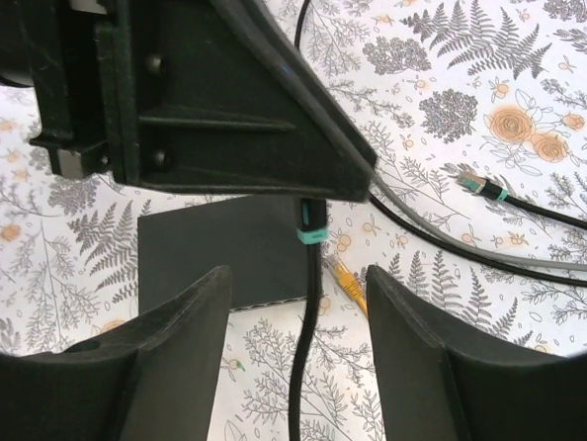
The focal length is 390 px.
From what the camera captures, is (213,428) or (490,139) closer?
(213,428)

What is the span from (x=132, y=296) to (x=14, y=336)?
0.119m

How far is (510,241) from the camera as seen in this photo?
335mm

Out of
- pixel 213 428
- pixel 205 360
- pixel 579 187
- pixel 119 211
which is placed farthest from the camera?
pixel 119 211

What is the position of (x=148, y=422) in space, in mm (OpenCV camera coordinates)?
(-26, 37, 70)

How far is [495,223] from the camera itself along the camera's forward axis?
342 millimetres

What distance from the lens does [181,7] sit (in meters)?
0.113

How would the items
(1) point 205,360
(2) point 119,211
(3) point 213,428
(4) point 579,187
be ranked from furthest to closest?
(2) point 119,211 > (4) point 579,187 > (3) point 213,428 > (1) point 205,360

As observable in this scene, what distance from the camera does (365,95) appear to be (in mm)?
407

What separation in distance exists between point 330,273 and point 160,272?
0.493ft

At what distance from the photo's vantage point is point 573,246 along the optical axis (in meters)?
0.327

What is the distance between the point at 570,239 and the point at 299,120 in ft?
1.040

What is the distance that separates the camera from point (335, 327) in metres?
0.331

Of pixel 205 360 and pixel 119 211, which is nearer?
pixel 205 360

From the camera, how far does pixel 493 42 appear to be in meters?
0.409

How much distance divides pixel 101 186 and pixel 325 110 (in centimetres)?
34.6

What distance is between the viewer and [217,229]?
349mm

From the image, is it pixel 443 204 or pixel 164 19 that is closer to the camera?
pixel 164 19

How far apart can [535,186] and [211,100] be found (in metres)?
0.334

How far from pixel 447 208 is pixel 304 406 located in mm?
214

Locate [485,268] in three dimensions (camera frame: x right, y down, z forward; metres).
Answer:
(0.166, 0.042, 0.331)

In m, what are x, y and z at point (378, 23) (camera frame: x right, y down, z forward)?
(0.097, -0.223, 0.437)

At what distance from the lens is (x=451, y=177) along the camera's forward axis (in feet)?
1.191
